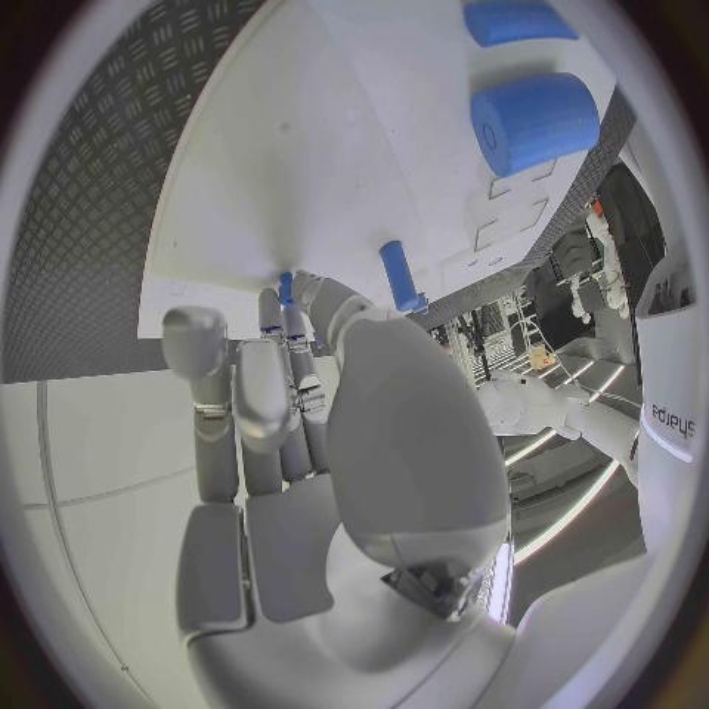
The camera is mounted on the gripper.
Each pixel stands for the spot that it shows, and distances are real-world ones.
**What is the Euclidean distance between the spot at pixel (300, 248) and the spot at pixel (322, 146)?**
Approx. 64 mm.

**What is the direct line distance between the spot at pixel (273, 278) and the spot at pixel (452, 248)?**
Approx. 169 mm.

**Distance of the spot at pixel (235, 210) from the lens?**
Approx. 78 mm.

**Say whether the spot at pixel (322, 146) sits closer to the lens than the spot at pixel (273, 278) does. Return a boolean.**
True

